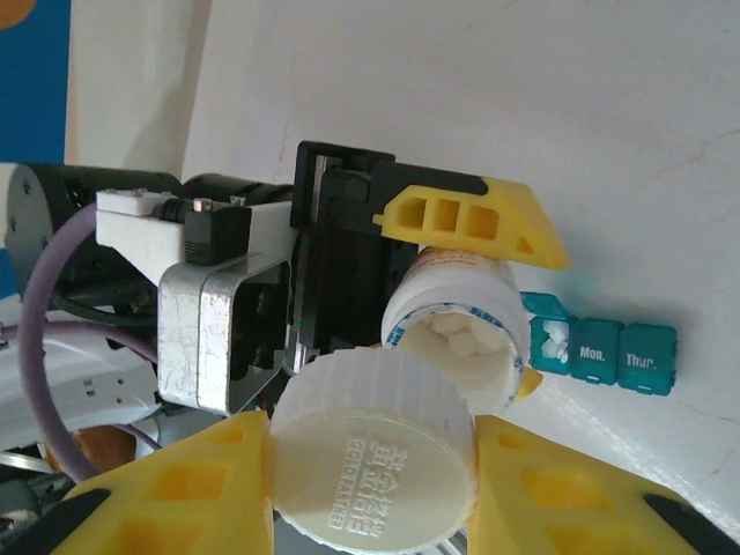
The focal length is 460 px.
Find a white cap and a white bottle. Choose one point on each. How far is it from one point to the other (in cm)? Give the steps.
White cap: pixel (371, 468), depth ~ 8.0 cm
White bottle: pixel (471, 295), depth ~ 12.3 cm
Difference in the image plane ~ 4.0 cm
Depth difference = 12.3 - 8.0 = 4.3 cm
Total distance = sqrt(difference in the image plane**2 + depth difference**2) = sqrt(4.0**2 + 4.3**2) = 5.9 cm
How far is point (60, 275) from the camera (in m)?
0.170
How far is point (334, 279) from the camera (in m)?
0.177
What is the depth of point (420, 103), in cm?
37.8
